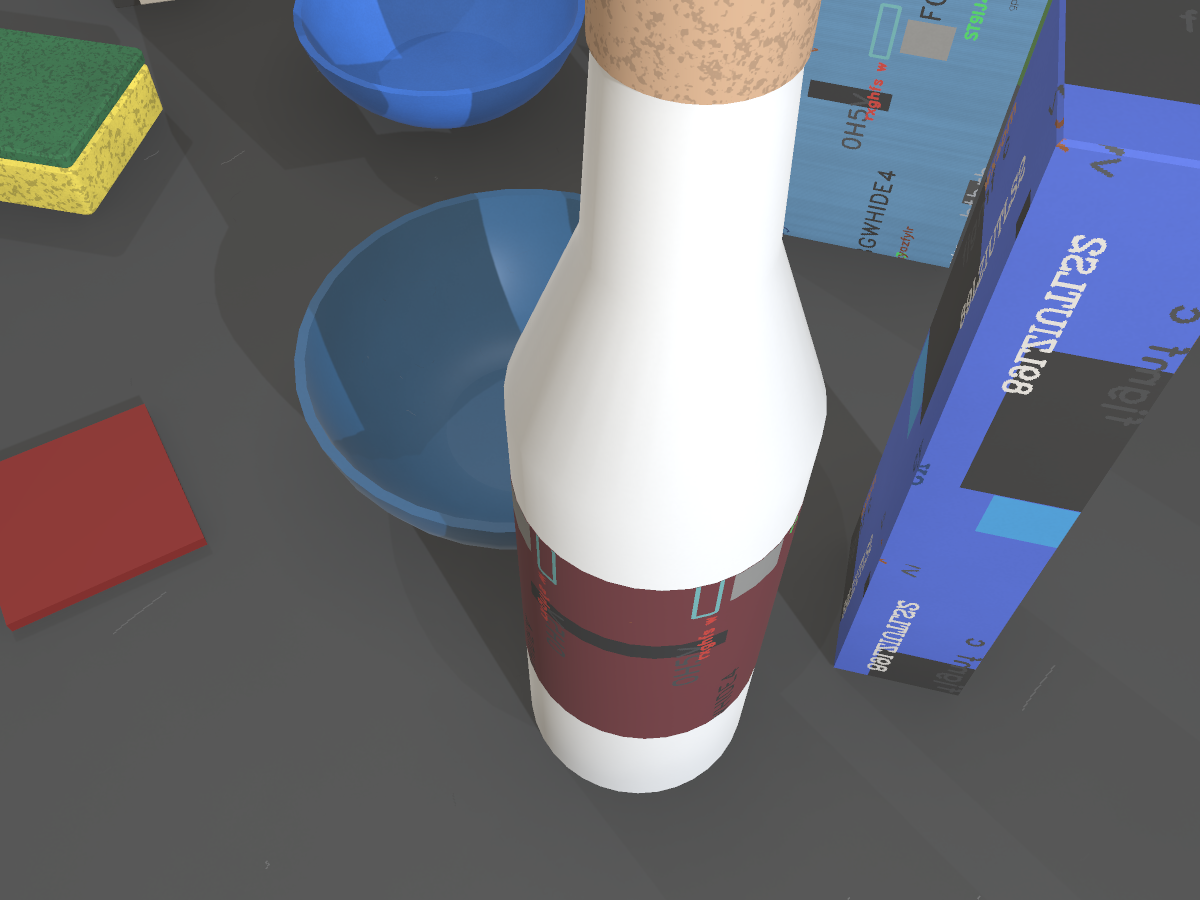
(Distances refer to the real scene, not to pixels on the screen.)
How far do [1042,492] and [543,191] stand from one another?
198mm

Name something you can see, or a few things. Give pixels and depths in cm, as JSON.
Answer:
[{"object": "tile", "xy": [88, 516], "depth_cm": 35.2}, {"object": "bottle", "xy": [666, 392], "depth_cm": 18.0}]

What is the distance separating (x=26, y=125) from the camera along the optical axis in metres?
0.42

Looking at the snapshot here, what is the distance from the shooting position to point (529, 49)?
481 mm

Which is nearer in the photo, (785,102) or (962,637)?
(785,102)

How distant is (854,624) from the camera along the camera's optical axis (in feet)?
1.01

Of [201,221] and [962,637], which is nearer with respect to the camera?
[962,637]

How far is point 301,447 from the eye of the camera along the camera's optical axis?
373 millimetres

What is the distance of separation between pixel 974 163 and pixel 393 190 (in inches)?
8.42

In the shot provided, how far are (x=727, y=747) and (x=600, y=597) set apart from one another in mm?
114

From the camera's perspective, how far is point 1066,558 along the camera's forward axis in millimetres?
352

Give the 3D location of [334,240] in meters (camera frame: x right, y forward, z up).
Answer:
(-0.099, 0.427, 0.078)

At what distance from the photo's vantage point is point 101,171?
431mm

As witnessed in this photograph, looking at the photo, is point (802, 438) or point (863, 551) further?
point (863, 551)

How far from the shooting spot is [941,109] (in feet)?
1.21

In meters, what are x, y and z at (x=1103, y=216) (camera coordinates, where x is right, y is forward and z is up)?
(0.080, 0.183, 0.037)

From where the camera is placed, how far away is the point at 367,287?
1.203ft

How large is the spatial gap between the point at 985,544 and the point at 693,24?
0.548 ft
